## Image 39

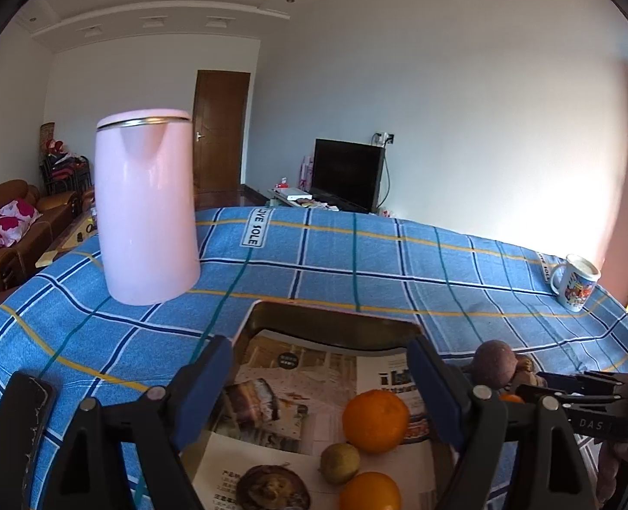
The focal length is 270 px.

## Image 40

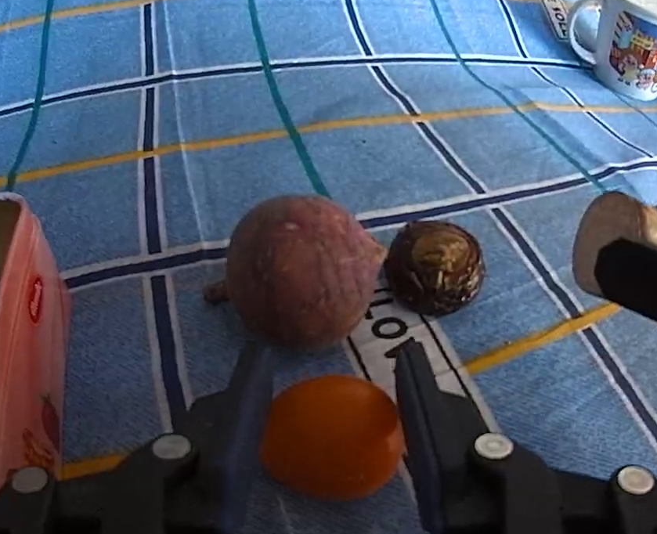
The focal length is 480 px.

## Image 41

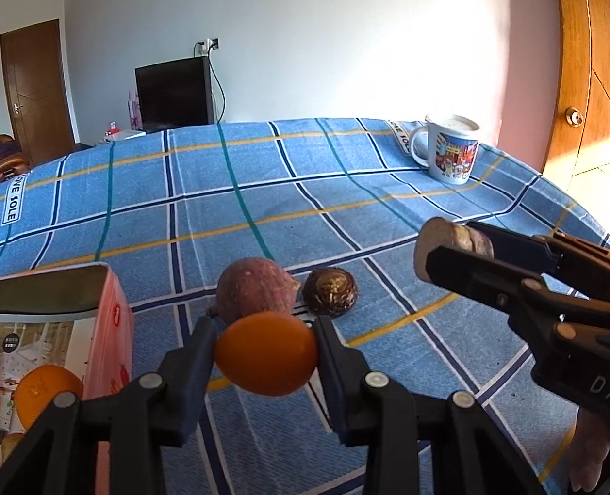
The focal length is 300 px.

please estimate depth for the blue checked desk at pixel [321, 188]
That's 36.6 cm.
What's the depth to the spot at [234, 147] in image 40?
Maybe 24.0 cm.
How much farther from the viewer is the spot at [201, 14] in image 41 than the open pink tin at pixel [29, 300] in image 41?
Looks like 112.5 cm.
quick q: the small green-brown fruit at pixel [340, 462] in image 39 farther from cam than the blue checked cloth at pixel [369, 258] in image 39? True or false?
false
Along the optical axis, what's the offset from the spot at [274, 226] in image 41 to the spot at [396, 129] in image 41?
by 19.8 cm
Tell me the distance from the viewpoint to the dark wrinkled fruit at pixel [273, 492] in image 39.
9.6 cm, roughly.
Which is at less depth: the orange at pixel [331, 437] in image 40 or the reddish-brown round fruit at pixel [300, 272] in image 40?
Going with the orange.
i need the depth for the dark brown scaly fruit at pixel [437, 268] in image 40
Close to 16.5 cm.
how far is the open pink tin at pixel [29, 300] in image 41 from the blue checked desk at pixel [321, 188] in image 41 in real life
Around 33.4 cm.
